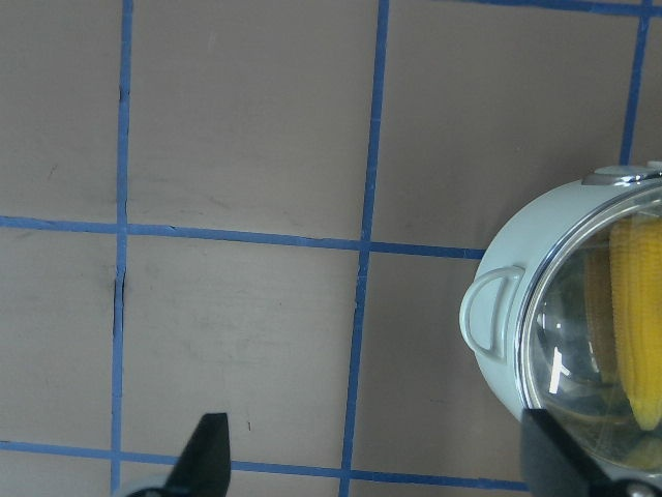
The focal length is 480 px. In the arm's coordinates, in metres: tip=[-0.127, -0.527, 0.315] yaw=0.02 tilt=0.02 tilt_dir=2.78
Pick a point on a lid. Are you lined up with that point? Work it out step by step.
Lid: at (590, 352)
Spot straight below the gripper: (353, 277)
Offset right in the image ≈ 0.212 m
Offset up in the image ≈ -0.062 m
Image right, in the arm's axes = (cos(yaw), sin(yaw)) = (cos(0.02), sin(0.02)) = (1.000, 0.020)
Image up, in the arm's axes = (-sin(yaw), cos(yaw)) = (-0.020, 1.000)
Move = offset right · image right + offset up · image up = 0.212 · (1.000, 0.020) + (-0.062) · (-0.020, 1.000) = (0.213, -0.058) m
New position = tip + move = (-0.127, -0.527) + (0.213, -0.058) = (0.086, -0.585) m
Length of the move = √(0.213² + (-0.058)²) = 0.221 m
Lined up (within 0.02 m)? 0.221 ≥ 0.02, so no
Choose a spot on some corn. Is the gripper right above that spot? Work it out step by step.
Corn: at (635, 240)
Spot straight below the gripper: (353, 277)
Offset right in the image ≈ 0.222 m
Offset up in the image ≈ 0.043 m
Image right, in the arm's axes = (cos(yaw), sin(yaw)) = (cos(0.02), sin(0.02)) = (1.000, 0.020)
Image up, in the arm's axes = (-sin(yaw), cos(yaw)) = (-0.020, 1.000)
Move = offset right · image right + offset up · image up = 0.222 · (1.000, 0.020) + 0.043 · (-0.020, 1.000) = (0.221, 0.047) m
New position = tip + move = (-0.127, -0.527) + (0.221, 0.047) = (0.094, -0.480) m
Length of the move = √(0.221² + 0.047²) = 0.226 m
Lined up (within 0.02 m)? 0.226 ≥ 0.02, so no
